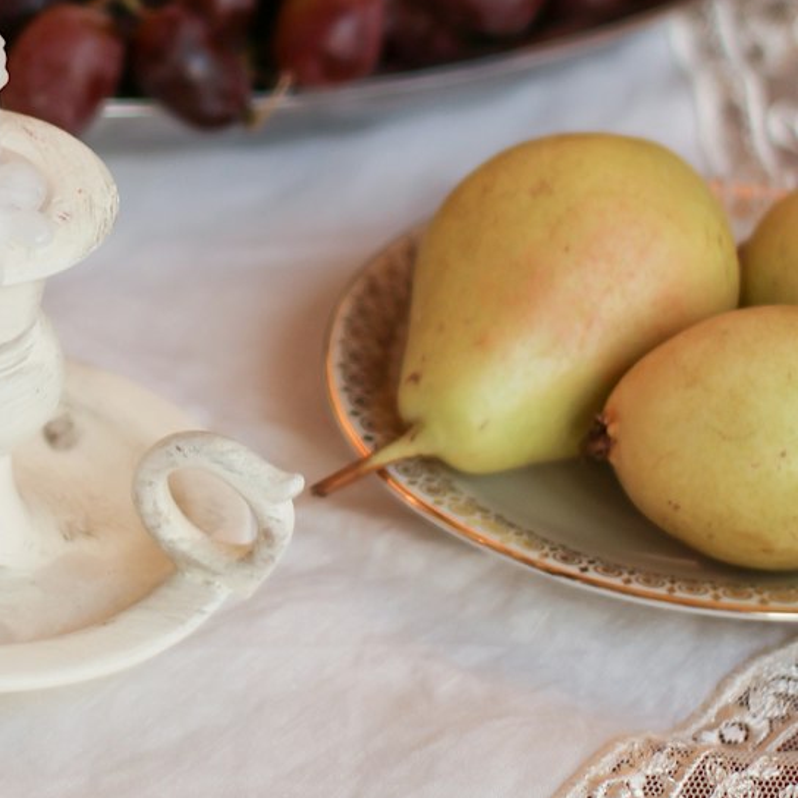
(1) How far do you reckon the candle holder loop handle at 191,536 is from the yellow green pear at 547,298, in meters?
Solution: 0.088 meters
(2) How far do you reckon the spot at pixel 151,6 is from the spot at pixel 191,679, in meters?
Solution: 0.174 meters
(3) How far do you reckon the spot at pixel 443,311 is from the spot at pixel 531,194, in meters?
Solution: 0.028 meters
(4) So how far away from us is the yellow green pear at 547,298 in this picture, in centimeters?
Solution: 63.2 centimeters
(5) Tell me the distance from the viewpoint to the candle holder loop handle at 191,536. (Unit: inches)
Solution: 23.1 inches
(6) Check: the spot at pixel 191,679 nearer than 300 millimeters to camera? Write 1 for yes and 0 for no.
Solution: 0
